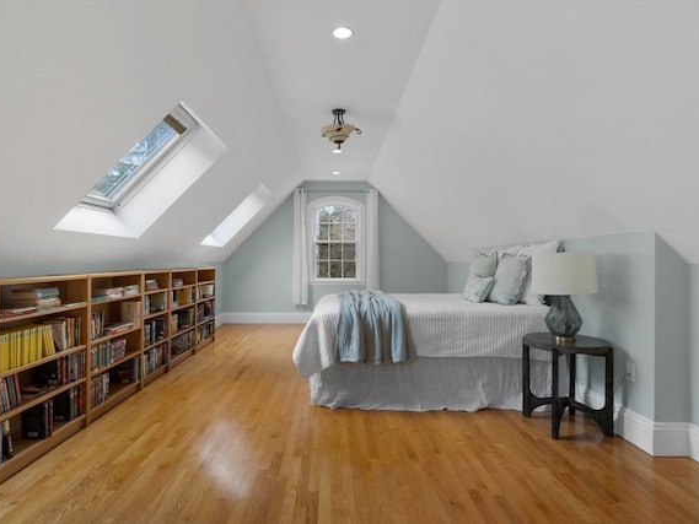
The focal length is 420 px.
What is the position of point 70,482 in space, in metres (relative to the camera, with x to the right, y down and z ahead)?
(-1.36, 1.07, 2.01)

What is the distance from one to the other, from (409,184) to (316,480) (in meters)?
3.77

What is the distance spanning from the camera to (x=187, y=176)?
137 inches

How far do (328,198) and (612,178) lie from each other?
4.95m

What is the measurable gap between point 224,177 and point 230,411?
2.07 meters

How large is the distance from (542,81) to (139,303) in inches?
132

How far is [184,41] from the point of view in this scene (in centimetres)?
204

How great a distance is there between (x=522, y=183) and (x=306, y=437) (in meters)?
2.30

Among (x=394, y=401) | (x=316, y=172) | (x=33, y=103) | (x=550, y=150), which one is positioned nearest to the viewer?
(x=33, y=103)

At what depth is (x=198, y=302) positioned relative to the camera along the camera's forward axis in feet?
16.3

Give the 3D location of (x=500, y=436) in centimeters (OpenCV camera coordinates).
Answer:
(93, 108, 261)

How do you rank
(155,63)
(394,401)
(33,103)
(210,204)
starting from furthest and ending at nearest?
1. (210,204)
2. (394,401)
3. (155,63)
4. (33,103)

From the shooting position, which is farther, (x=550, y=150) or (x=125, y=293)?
(x=125, y=293)

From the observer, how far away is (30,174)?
1965mm

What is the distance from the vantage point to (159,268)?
15.0ft

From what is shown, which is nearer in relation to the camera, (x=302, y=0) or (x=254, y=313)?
(x=302, y=0)

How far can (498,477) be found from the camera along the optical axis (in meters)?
2.11

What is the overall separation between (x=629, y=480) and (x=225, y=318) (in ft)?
19.1

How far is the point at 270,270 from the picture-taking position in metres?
6.85

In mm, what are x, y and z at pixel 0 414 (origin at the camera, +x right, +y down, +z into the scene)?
(-1747, 762, 2060)

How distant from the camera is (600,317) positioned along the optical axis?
113 inches

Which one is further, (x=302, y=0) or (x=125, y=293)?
(x=125, y=293)

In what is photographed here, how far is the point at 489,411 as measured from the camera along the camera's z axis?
3.04 meters
